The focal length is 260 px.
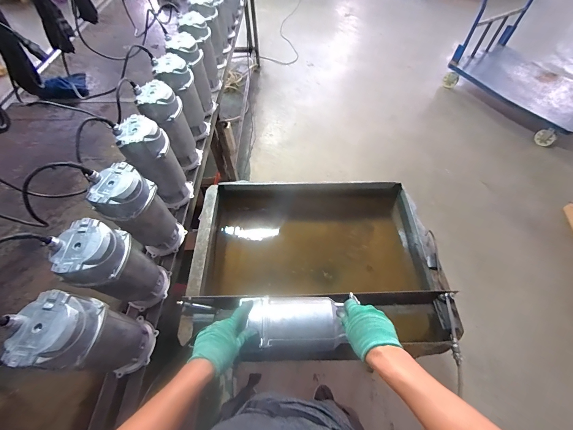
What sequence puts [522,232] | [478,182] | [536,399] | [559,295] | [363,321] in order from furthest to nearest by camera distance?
[478,182] → [522,232] → [559,295] → [536,399] → [363,321]

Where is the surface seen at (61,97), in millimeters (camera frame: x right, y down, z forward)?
(-1181, -616, 1358)

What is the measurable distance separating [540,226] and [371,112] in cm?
165.1

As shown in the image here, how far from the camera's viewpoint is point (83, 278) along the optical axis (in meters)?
0.52

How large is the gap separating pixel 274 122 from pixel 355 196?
1649mm

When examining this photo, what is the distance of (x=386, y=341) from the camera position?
45.5 centimetres

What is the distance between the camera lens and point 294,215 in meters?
1.11

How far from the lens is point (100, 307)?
0.52 m

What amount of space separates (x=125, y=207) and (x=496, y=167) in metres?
2.53

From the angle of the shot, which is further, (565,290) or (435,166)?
(435,166)

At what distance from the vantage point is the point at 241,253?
100.2 cm

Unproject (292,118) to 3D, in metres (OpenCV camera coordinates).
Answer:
(0.059, -0.900, 2.414)

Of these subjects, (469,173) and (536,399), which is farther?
(469,173)

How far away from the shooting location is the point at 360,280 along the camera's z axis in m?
0.97

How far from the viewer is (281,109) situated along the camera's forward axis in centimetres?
259.2

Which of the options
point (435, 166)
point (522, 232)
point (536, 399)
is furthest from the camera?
point (435, 166)

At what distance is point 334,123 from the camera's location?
2.40 metres

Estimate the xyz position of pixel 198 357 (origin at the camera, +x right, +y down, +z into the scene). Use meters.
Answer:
(-0.171, 0.277, 0.503)

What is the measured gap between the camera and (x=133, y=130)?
2.348 ft

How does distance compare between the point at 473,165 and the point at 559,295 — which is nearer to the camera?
the point at 559,295

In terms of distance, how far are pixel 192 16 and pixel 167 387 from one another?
1355mm

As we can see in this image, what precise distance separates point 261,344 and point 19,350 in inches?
16.58

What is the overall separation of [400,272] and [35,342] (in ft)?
3.25
